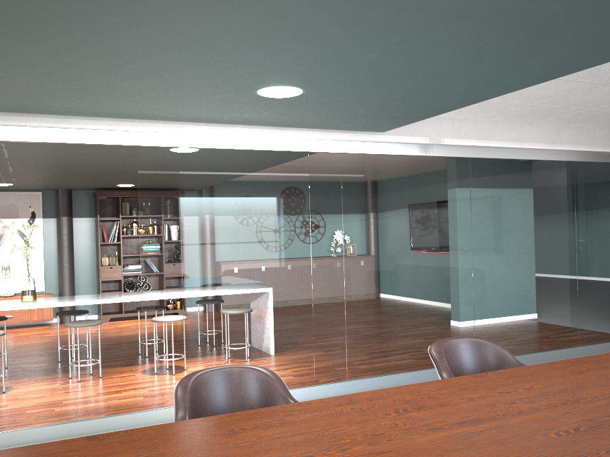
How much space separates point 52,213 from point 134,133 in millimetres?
5886

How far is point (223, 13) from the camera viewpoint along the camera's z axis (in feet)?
6.84

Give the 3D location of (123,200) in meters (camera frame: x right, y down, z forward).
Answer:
(-2.91, -0.44, 9.55)

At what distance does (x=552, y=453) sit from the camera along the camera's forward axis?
142 centimetres

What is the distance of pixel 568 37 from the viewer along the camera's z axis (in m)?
2.44

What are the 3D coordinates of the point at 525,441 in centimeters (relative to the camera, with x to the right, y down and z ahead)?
(56, 55, 151)

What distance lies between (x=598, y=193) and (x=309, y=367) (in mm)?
3448

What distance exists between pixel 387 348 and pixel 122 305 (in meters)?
5.53

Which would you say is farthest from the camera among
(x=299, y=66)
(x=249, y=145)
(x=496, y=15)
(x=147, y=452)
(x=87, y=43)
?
(x=249, y=145)

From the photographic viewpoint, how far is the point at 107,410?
4362 mm

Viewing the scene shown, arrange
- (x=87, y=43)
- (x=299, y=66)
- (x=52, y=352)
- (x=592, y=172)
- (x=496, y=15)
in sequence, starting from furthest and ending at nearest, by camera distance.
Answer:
(x=52, y=352) → (x=592, y=172) → (x=299, y=66) → (x=87, y=43) → (x=496, y=15)

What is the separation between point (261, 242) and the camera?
4.37m

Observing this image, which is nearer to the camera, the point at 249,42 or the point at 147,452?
the point at 147,452

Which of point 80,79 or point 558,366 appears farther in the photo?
point 80,79

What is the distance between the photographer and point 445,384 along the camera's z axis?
2095 mm

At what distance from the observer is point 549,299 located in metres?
5.54

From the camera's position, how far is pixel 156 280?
13.3 feet

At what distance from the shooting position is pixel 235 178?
429 cm

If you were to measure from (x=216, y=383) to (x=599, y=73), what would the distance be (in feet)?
9.90

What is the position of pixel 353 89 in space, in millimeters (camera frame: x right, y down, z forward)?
(263, -758, 3244)

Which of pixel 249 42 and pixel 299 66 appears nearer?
pixel 249 42

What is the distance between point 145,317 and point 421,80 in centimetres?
236

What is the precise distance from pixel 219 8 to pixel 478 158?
3662mm
